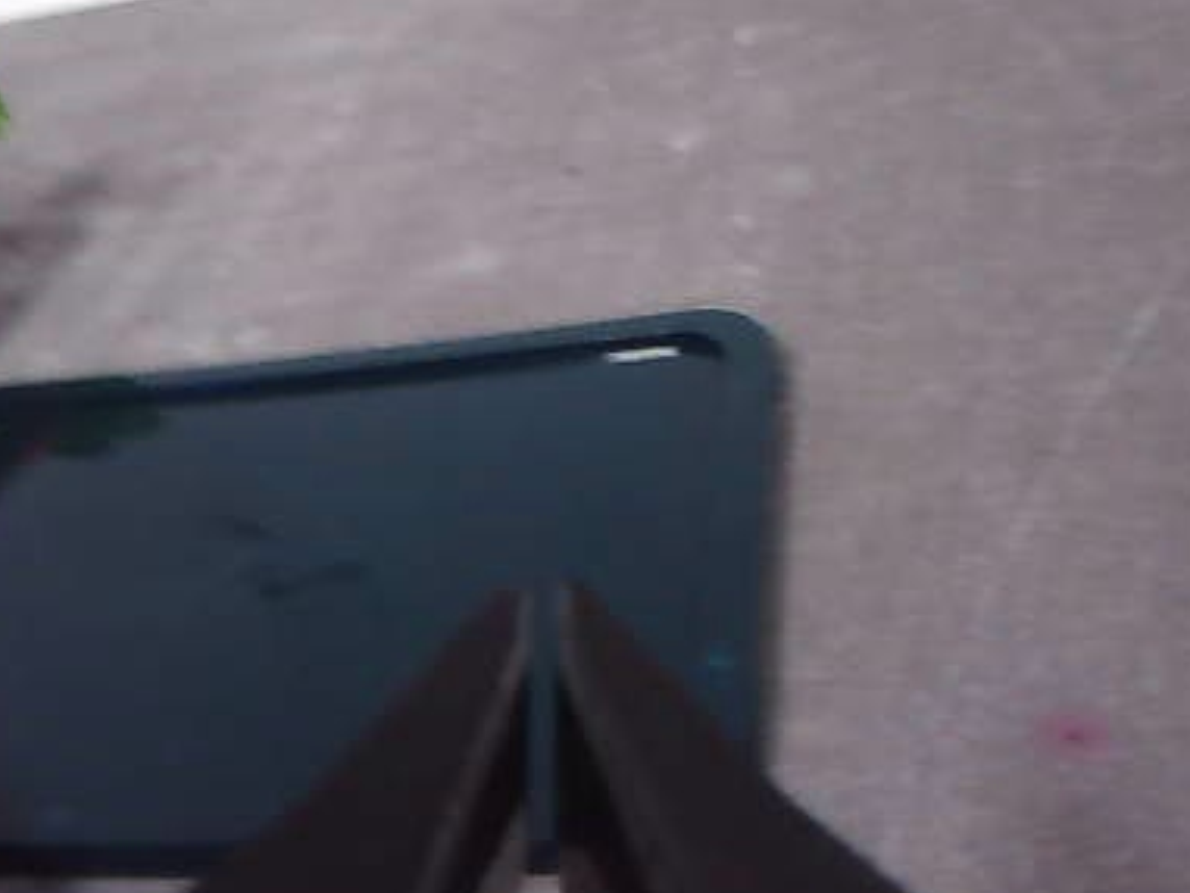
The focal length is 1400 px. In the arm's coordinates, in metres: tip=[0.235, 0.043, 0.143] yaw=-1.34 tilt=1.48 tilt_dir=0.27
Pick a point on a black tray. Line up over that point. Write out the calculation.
Black tray: pixel (110, 610)
Where the gripper would land: below the image
Error right in the image ≈ -0.142 m
Error up in the image ≈ 0.173 m
Image right, in the arm's axes = (cos(yaw), sin(yaw)) = (cos(-1.34), sin(-1.34)) = (0.229, -0.973)
Image up, in the arm's axes = (-sin(yaw), cos(yaw)) = (0.973, 0.229)
Move = error right × image right + error up × image up = -0.142 × (0.229, -0.973) + 0.173 × (0.973, 0.229) = (0.136, 0.178) m
New position = tip + move = (0.235, 0.043) + (0.136, 0.178) = (0.371, 0.221) m
Length of the move = √(0.136² + 0.178²) = 0.224 m
Lined up to begin with (within 0.02 m)? 0.224 ≥ 0.02, so no
